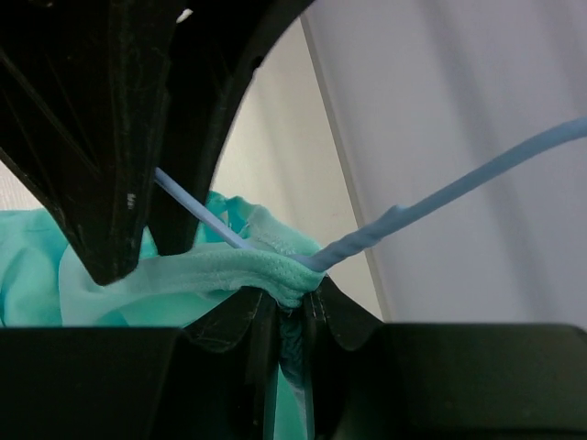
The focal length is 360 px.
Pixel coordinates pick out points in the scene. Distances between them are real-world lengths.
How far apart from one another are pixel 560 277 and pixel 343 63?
47.5cm

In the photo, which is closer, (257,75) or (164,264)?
(164,264)

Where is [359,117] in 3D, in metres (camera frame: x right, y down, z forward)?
(0.124, -0.179, 0.640)

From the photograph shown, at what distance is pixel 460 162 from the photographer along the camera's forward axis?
0.514 m

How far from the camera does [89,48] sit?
9.1 centimetres

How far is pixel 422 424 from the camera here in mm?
28

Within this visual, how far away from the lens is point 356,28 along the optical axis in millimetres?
618

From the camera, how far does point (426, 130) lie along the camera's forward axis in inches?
21.53

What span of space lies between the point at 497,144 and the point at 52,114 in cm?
50.9

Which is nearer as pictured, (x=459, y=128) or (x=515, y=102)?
(x=515, y=102)

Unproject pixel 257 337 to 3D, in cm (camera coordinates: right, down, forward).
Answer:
(-0.7, 2.6, 7.8)

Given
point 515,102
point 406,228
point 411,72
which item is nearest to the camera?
point 515,102

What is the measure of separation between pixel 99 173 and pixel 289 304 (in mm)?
68

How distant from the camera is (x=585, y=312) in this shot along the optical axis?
424mm

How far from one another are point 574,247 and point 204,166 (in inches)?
18.67

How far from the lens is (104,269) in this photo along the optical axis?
0.115 metres

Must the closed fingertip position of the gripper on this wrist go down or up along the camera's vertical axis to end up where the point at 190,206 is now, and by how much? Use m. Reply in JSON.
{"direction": "up", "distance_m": 0.025}

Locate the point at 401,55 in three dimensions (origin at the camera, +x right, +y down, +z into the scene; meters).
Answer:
(0.174, -0.255, 0.562)

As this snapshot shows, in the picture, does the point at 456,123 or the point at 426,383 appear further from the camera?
the point at 456,123

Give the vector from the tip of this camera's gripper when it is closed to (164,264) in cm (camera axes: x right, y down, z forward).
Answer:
(-4.9, -0.3, -0.9)

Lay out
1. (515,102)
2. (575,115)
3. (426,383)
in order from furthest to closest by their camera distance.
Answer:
(515,102), (575,115), (426,383)

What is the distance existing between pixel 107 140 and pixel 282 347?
77 millimetres

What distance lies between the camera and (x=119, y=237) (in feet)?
0.359

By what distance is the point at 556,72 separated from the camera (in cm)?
41.4

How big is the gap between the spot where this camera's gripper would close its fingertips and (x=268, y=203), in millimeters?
395

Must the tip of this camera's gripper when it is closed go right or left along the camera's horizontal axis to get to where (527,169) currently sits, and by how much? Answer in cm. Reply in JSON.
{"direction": "right", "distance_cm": 29.9}

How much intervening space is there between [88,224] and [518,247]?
0.512m
